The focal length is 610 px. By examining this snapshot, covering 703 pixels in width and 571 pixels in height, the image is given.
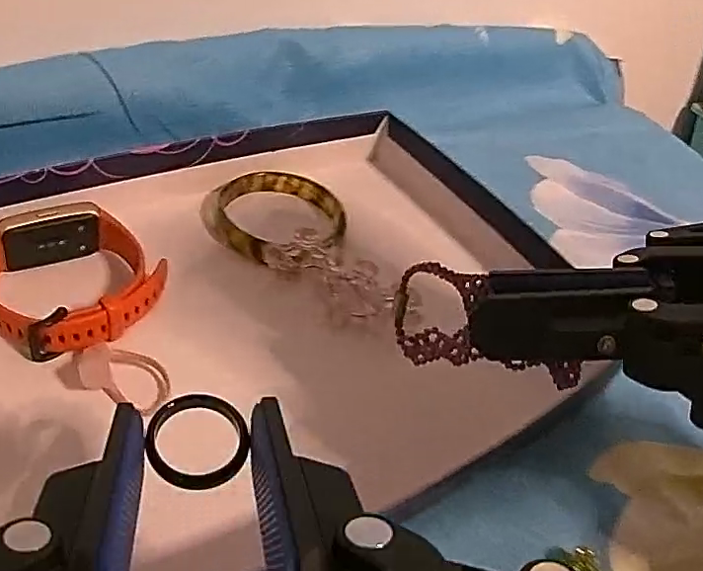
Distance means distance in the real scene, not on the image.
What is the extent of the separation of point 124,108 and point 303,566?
0.286m

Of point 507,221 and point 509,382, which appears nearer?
point 509,382

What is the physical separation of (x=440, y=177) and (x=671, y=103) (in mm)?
770

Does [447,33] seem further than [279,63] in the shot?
Yes

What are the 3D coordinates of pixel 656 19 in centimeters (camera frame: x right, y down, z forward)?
(42.1, -32.9, 67.1)

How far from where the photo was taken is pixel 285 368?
222mm

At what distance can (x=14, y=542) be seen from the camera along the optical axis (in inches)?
2.70

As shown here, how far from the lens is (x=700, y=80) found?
88.7 centimetres

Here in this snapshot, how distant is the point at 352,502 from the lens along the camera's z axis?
0.303 feet

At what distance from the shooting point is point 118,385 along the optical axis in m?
0.196

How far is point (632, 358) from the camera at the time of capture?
138 millimetres

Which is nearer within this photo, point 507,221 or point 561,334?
point 561,334

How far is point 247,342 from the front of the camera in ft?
0.740

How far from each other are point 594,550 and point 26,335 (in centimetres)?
21.8

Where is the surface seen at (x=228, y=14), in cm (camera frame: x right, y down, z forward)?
(-6.8, -16.4, 33.6)

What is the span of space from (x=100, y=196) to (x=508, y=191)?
0.234m

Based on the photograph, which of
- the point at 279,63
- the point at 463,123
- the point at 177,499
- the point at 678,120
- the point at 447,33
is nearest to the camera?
the point at 177,499

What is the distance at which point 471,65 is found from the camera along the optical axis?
46.0cm

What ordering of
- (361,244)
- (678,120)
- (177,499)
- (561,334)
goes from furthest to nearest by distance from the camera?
(678,120) > (361,244) > (177,499) > (561,334)

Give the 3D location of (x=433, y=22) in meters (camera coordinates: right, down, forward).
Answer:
(0.073, -0.202, 0.444)

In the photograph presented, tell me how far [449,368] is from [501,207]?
90 mm

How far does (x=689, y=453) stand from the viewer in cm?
23.8

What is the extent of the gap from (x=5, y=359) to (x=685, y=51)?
967 mm
